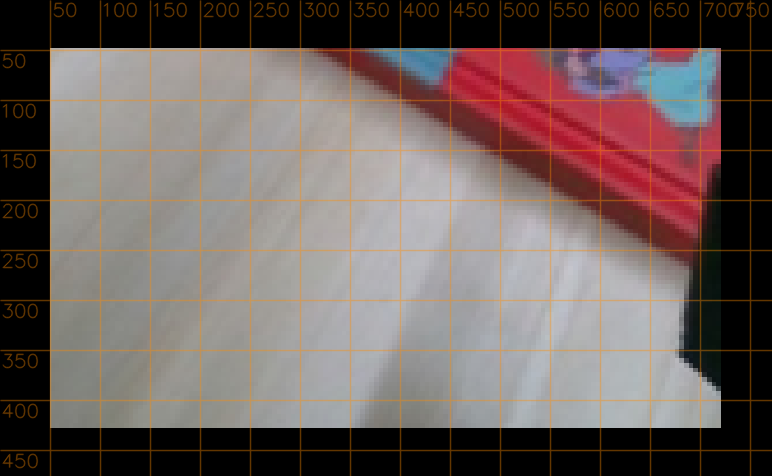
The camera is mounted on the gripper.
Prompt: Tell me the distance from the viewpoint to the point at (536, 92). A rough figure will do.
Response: 163 millimetres.

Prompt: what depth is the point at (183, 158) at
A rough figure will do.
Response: 152 millimetres.

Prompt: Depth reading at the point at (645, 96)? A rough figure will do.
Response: 168 millimetres.

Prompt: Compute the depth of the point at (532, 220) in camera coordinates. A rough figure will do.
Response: 165 millimetres.

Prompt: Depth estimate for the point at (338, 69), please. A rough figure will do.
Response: 167 millimetres.

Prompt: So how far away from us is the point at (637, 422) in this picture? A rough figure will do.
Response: 156 millimetres.

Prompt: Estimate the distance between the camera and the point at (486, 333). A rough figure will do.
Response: 155 millimetres.

